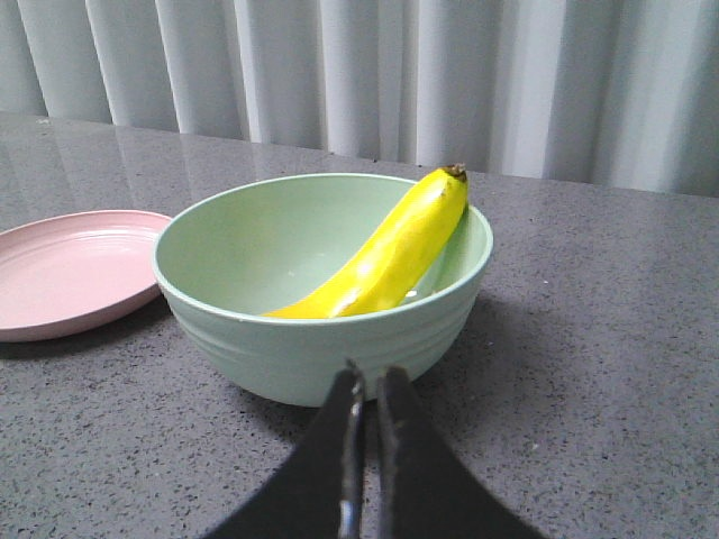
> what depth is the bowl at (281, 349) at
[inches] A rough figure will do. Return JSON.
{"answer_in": 10}
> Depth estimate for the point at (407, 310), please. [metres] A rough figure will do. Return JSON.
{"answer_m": 0.25}
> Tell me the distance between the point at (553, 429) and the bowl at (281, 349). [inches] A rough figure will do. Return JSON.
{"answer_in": 6}
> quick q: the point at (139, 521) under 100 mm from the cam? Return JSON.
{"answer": false}
